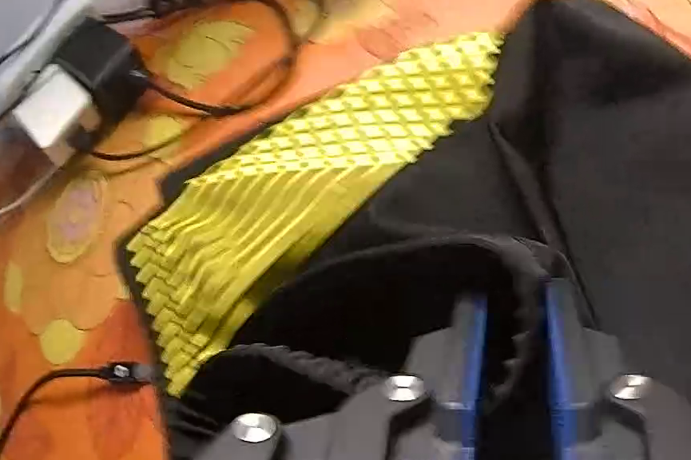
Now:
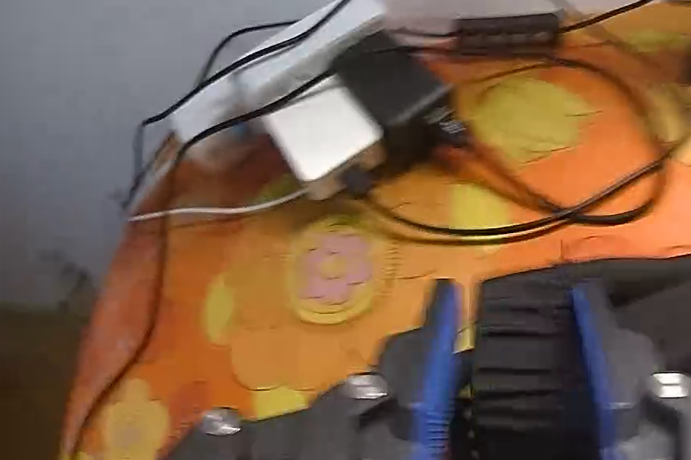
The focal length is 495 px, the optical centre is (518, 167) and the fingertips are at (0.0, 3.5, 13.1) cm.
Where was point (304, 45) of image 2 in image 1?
[32, 45]
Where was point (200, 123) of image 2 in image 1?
out of view
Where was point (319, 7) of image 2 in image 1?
[42, 13]
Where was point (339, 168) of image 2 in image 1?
[65, 134]
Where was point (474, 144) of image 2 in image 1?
[161, 85]
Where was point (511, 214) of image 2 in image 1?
[184, 127]
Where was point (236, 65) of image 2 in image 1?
out of view
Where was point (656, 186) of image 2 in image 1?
[286, 70]
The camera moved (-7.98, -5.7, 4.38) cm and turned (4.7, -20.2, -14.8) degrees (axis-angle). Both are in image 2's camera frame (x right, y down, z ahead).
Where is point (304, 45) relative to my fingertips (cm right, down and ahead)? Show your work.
In image 1: (32, 45)
Lens distortion: too large to triangulate
Depth by eye ≈ 23.6 cm
Right of the camera ≈ -11.2 cm
Down from the camera ≈ -6.4 cm
From the fingertips = (right, down, depth) − fingertips = (-11.2, -6.4, 23.6) − (0.0, 3.5, 13.1) = (-11.2, -9.9, 10.5) cm
If I closed now, would that point be between the fingertips? no
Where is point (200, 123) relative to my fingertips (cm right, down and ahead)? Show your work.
In image 1: out of view, so can't triangulate
Depth by eye ≈ 23.3 cm
Right of the camera ≈ -17.7 cm
Down from the camera ≈ -2.5 cm
From the fingertips = (right, down, depth) − fingertips = (-17.7, -2.5, 23.3) − (0.0, 3.5, 13.1) = (-17.7, -6.0, 10.2) cm
If I closed now, would that point be between the fingertips? no
